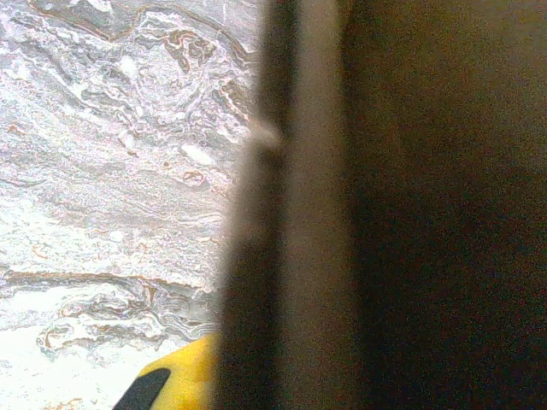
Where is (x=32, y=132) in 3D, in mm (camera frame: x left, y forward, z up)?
(222, 300, 66)

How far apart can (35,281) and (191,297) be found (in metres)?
0.136

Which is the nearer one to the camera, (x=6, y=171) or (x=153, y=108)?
(x=6, y=171)

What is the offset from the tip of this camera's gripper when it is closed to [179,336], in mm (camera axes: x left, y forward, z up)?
(98, 238, -95)

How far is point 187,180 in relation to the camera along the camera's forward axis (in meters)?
0.351

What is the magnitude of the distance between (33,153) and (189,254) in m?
0.168

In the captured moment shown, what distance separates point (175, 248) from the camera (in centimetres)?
33.9

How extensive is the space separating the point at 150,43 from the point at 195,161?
13.3 cm

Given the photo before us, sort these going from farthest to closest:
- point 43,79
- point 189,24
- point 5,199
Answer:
point 189,24
point 43,79
point 5,199

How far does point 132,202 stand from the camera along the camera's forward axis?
32.7cm

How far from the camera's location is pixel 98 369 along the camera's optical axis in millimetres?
301

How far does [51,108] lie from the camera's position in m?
0.308

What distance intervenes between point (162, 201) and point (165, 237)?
3.7 cm

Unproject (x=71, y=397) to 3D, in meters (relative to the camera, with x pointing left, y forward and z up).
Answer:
(0.181, 0.290, -0.168)

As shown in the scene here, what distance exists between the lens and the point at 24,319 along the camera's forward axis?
0.283 m

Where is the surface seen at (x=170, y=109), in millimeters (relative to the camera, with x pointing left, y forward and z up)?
(113, 351, 101)

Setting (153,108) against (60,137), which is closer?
(60,137)

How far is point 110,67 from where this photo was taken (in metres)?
0.332

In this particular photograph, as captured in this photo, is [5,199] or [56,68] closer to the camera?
[5,199]

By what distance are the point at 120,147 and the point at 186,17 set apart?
0.165 m

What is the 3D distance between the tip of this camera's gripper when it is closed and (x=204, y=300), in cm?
27.0

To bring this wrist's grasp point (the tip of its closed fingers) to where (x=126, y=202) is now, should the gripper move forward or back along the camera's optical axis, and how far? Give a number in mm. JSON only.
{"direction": "forward", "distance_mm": 232}

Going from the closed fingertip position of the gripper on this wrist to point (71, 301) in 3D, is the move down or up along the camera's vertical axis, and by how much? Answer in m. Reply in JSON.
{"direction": "down", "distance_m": 0.052}

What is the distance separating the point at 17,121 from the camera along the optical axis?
0.296 metres

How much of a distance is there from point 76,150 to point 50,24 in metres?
0.124

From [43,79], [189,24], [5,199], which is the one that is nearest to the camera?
[5,199]

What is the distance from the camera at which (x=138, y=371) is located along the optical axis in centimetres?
31.3
